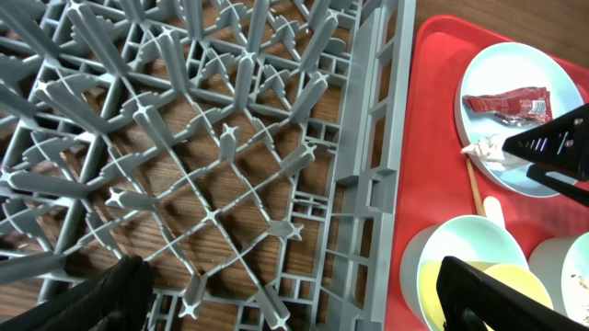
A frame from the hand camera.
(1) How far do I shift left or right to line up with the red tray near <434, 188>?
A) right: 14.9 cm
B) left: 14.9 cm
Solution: A
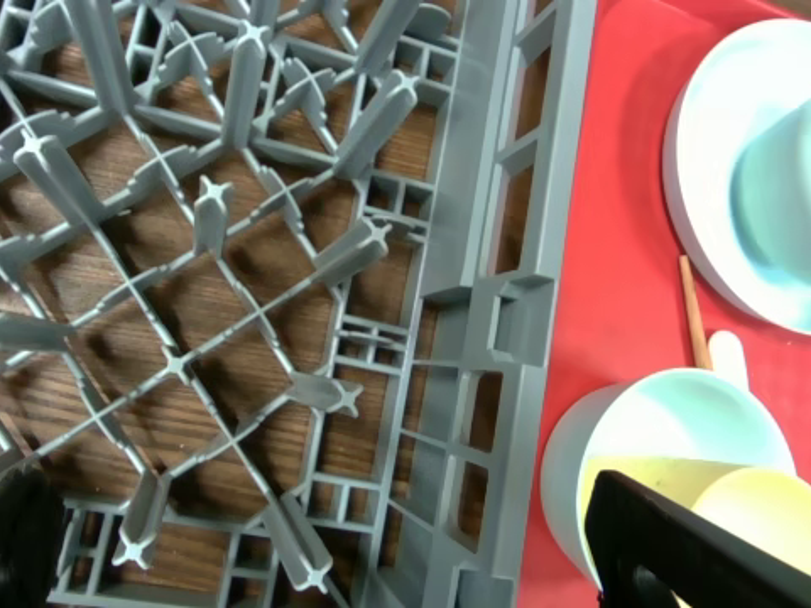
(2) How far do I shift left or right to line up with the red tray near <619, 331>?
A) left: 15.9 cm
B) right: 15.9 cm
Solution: B
